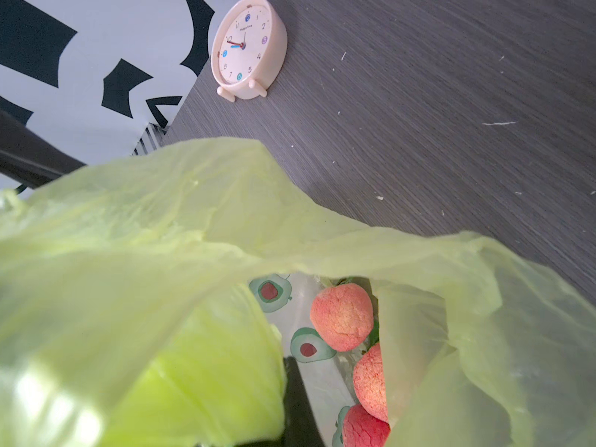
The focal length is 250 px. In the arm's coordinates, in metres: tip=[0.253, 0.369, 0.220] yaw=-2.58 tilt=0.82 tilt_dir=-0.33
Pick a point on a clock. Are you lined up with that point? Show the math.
Clock: at (250, 39)
Going straight down, the gripper lands at: (397, 302)
Offset right in the picture ≈ -0.171 m
Offset up in the picture ≈ 0.336 m
Picture right, in the arm's axes = (cos(yaw), sin(yaw)) = (cos(-2.58), sin(-2.58)) = (-0.846, -0.533)
Picture up, in the arm's axes = (-sin(yaw), cos(yaw)) = (0.533, -0.846)
Move = offset right × picture right + offset up × picture up = -0.171 × (-0.846, -0.533) + 0.336 × (0.533, -0.846) = (0.324, -0.193) m
New position = tip + move = (0.253, 0.369) + (0.324, -0.193) = (0.577, 0.176) m
Distance to move = √(0.324² + (-0.193)²) = 0.377 m
Lined up (within 0.02 m)? 0.377 ≥ 0.02, so no
